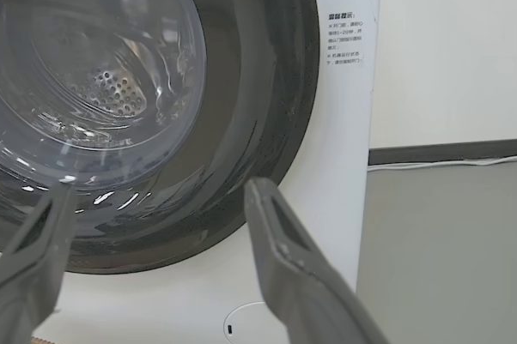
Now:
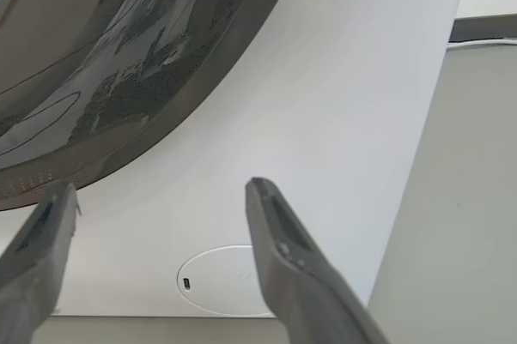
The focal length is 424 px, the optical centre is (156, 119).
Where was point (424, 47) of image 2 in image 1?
[354, 189]
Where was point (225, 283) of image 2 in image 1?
[256, 330]
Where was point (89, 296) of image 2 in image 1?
[162, 337]
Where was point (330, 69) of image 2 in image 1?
[310, 197]
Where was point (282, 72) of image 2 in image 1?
[287, 197]
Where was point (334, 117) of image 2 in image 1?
[315, 221]
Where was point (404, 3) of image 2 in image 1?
[341, 170]
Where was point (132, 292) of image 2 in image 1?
[192, 335]
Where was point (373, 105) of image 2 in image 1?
[334, 215]
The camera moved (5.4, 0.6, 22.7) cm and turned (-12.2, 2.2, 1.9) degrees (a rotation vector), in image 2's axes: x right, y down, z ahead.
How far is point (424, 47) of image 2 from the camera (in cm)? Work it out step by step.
Match in image 1: (354, 189)
Lens distortion: small
With the camera's turn undone = (354, 189) rotated by (12.2, -2.2, -1.9) degrees = (333, 92)
Parallax in x = 333 - 424 = -91 px
Pixels from centre = 333 - 156 = 177 px
Depth = (focal length * move right - pixels from centre * move ahead) / parallax = (424 * 5.4 - 177 * 22.7) / (-91) = (2289.6 - 4017.9) / (-91) = -1728.3 / (-91) = 19.0 cm
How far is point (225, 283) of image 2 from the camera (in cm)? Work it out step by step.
Match in image 1: (256, 330)
Lens distortion: small
With the camera's turn undone = (256, 330) rotated by (12.2, -2.2, -1.9) degrees = (237, 223)
Parallax in y = 223 - 283 = -60 px
Pixels from centre = 223 - 119 = 104 px
Depth = (focal length * move down - pixels from centre * move ahead) / parallax = (424 * 0.6 - 104 * 22.7) / (-60) = (254.4 - 2360.8) / (-60) = -2106.4 / (-60) = 35.1 cm
